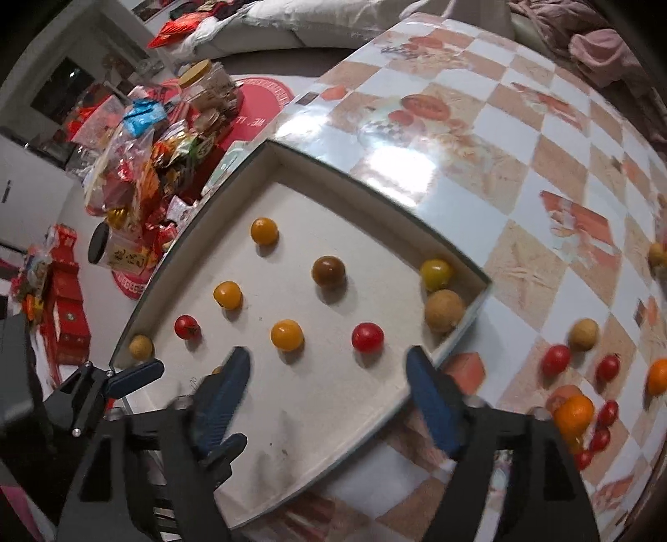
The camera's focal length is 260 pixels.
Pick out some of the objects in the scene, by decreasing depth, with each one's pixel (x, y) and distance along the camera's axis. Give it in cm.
- blue snack package: [144, 113], 47.5 cm
- plastic jar: [206, 85], 45.1 cm
- plastic jar: [108, 247], 38.8 cm
- white shallow box: [294, 261], 19.4 cm
- yellow cherry tomato: [264, 231], 18.9 cm
- red cherry tomato: [186, 327], 18.6 cm
- yellow cherry tomato: [227, 294], 18.3 cm
- yellow cherry tomato: [287, 335], 16.2 cm
- red cherry tomato: [367, 337], 15.1 cm
- yellow cherry tomato: [435, 274], 14.7 cm

